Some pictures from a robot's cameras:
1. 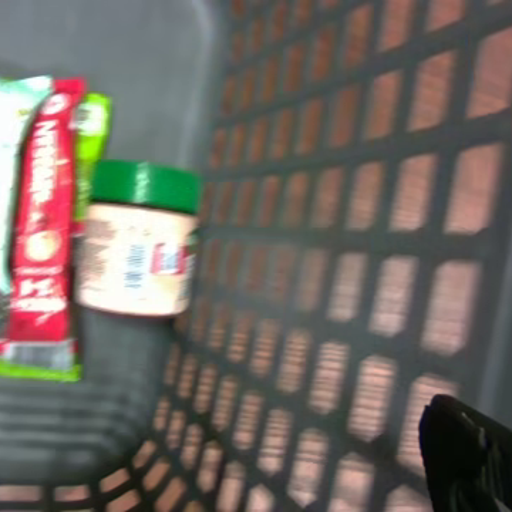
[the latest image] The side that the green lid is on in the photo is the left.
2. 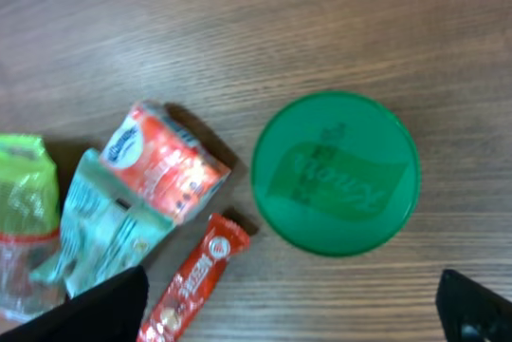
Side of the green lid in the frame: right.
